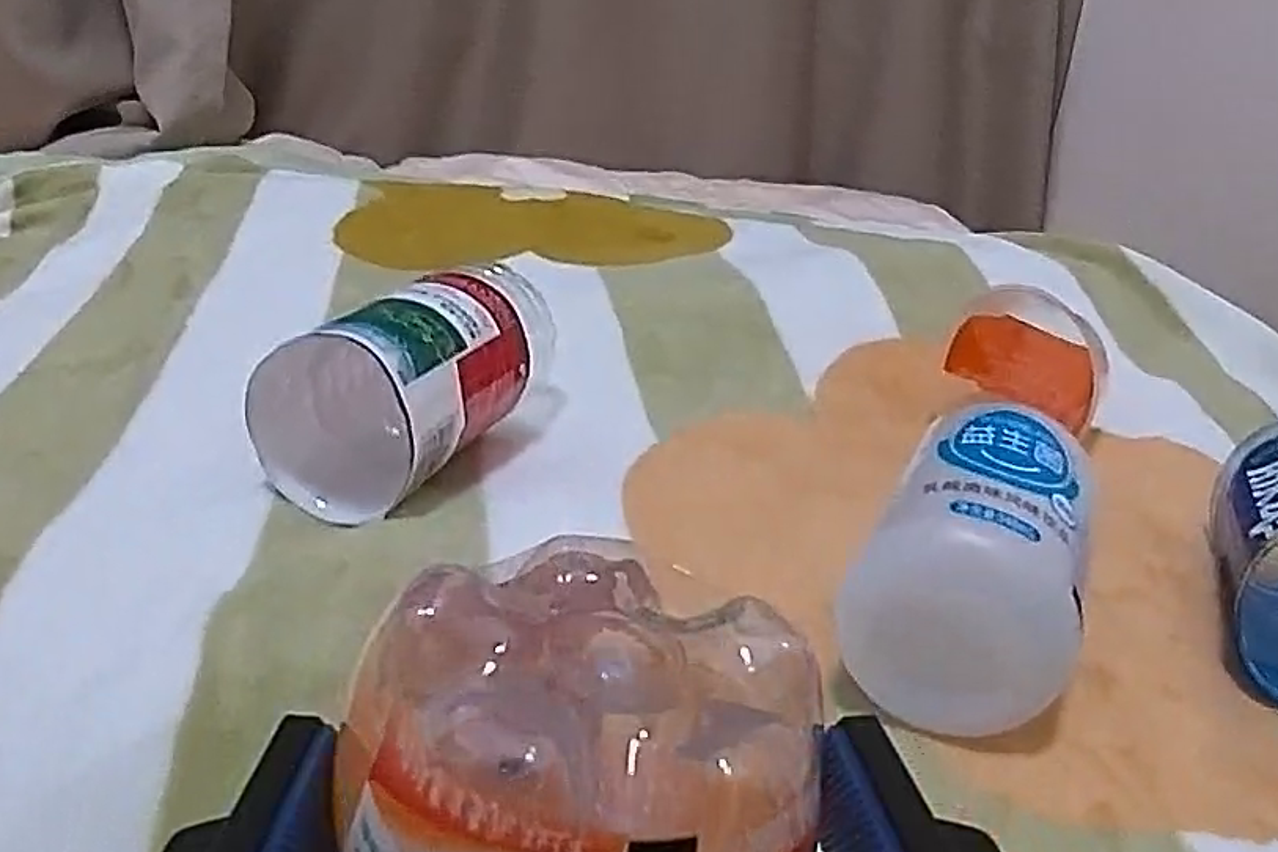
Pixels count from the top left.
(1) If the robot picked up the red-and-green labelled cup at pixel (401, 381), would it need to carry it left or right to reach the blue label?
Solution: right
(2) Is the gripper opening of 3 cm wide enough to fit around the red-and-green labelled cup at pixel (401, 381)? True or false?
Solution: false
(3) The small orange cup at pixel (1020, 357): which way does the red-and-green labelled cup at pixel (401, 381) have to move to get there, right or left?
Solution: right
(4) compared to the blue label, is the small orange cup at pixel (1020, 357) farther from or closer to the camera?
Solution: farther
